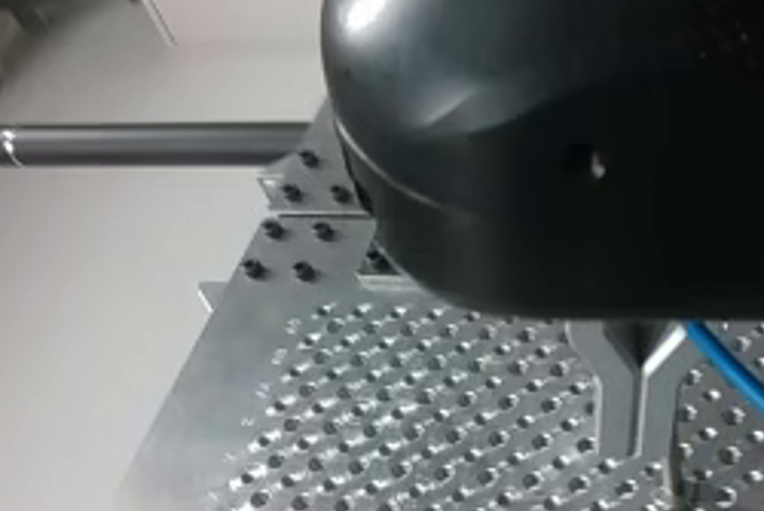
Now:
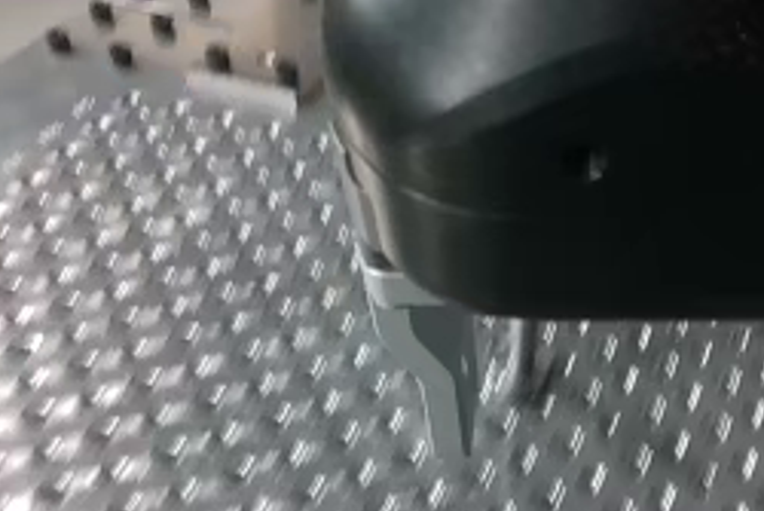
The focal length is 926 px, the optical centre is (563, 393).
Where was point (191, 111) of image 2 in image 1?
[372, 314]
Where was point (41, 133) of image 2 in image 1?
[272, 360]
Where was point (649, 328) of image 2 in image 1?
[762, 431]
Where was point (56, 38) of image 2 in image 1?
[251, 266]
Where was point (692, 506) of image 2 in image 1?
out of view
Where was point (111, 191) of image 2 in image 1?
[340, 401]
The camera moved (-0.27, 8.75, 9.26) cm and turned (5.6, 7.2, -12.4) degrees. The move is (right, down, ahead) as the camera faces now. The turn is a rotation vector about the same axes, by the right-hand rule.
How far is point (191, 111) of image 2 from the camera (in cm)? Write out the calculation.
Same point in image 1: (372, 314)
Lens distortion: small
Corrected for the turn = (372, 314) rotated by (-5.6, -7.2, 12.4) degrees = (262, 350)
Disparity in y = 350 - 111 = 239 px
Pixels from centre = 350 - 393 = -43 px
Depth = (focal length × move down - pixels from centre × move ahead) / disparity = (926 × 8.75 - (-43) × 9.26) / 239 = (8102.5 - (-398.18)) / 239 = 8500.68 / 239 = 35.6 cm
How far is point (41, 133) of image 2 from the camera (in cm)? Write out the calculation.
Same point in image 1: (272, 360)
Lens distortion: small
Corrected for the turn = (272, 360) rotated by (-5.6, -7.2, 12.4) degrees = (145, 373)
Disparity in y = 373 - 133 = 240 px
Pixels from centre = 373 - 393 = -20 px
Depth = (focal length × move down - pixels from centre × move ahead) / disparity = (926 × 8.75 - (-20) × 9.26) / 240 = (8102.5 - (-185.2)) / 240 = 8287.7 / 240 = 34.5 cm
